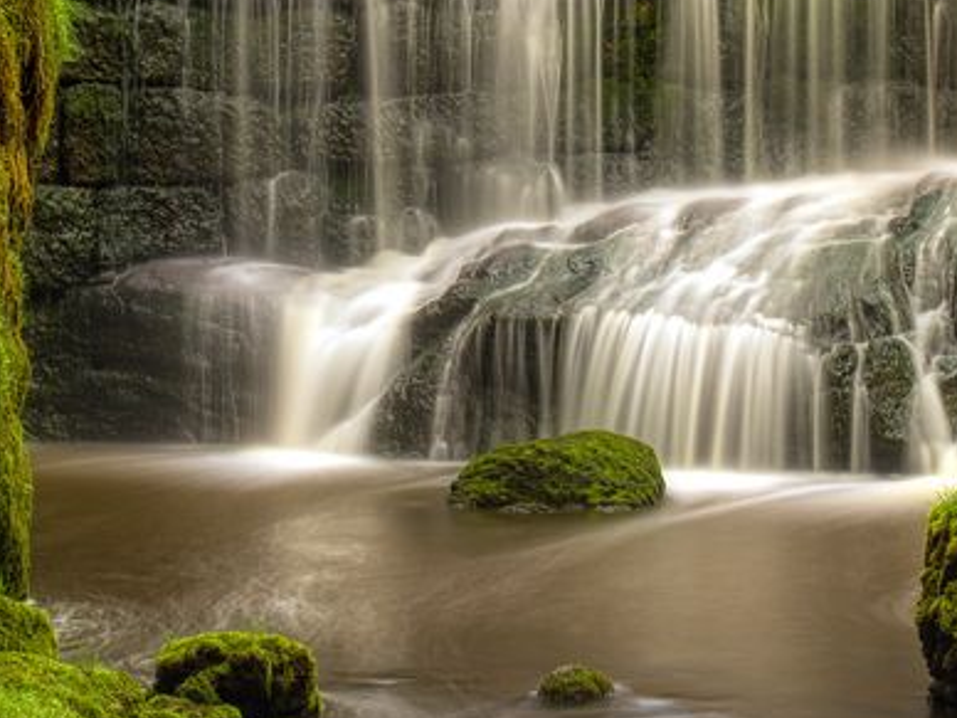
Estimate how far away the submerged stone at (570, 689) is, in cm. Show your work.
Endpoints: (536, 686), (615, 686)
True size ≈ 30.1 cm
Size in the image = 615 − 536 = 79 px
Focal length ≈ 2230 px
Distance = focal length × true size / size in the image = 2230 × 30.1 / 79 = 849.7 cm
